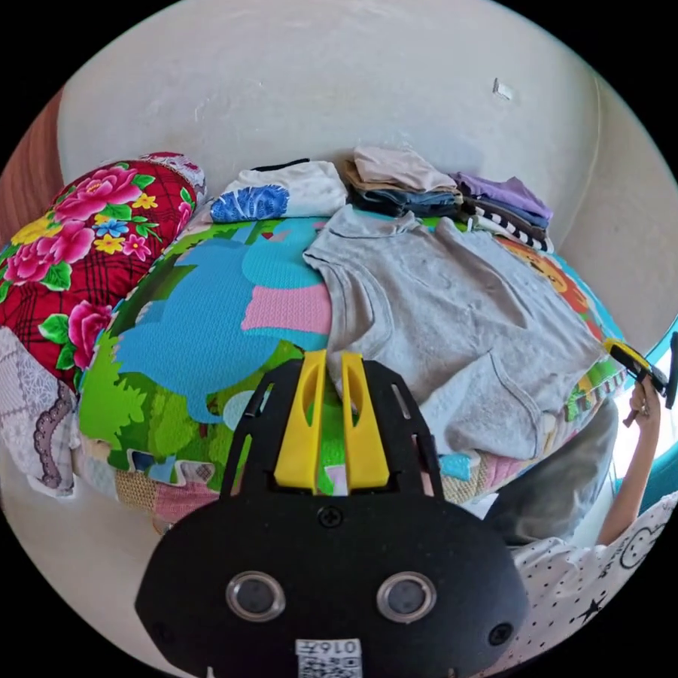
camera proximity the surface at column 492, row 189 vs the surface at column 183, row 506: the surface at column 183, row 506
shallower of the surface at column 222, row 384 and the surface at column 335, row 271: the surface at column 222, row 384
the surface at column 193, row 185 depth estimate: 54.7cm
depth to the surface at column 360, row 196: 59.1cm
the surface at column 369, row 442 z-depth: 6.9cm
